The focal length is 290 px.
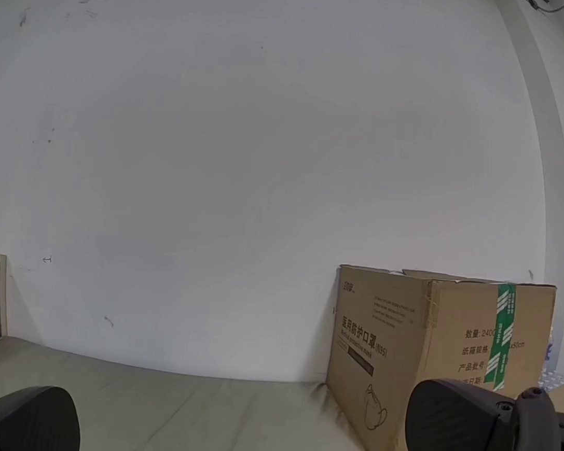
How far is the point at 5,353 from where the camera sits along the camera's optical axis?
2.411 ft

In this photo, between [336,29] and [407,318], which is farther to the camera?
[336,29]

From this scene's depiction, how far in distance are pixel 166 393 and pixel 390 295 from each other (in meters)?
0.78

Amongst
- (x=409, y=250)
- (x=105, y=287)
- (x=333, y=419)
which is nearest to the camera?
(x=333, y=419)

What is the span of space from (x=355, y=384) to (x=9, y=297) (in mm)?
1524

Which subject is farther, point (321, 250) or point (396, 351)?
point (321, 250)

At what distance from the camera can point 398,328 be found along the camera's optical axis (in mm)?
679

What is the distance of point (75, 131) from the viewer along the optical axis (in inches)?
41.88

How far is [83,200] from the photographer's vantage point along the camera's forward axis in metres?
1.05

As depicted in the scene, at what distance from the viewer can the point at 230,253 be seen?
112.8 centimetres

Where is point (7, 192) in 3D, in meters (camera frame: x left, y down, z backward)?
(1.295, -0.183, -0.981)

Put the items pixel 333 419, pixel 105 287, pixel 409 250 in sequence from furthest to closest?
pixel 409 250 → pixel 105 287 → pixel 333 419

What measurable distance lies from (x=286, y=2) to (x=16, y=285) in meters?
1.94

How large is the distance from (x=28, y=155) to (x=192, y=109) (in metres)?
0.83

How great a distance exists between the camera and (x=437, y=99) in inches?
52.46

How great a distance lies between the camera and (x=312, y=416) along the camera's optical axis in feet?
2.70

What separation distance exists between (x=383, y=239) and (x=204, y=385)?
931 millimetres

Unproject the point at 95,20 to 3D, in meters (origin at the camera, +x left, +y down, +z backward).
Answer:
(0.952, -1.128, -1.113)

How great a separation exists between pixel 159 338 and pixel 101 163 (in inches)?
30.66

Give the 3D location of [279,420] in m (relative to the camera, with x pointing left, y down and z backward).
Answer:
(-0.007, 0.600, -0.783)

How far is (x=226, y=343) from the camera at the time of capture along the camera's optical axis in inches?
43.08

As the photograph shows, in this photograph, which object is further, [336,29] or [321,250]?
[336,29]

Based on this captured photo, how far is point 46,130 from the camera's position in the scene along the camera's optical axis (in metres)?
1.04
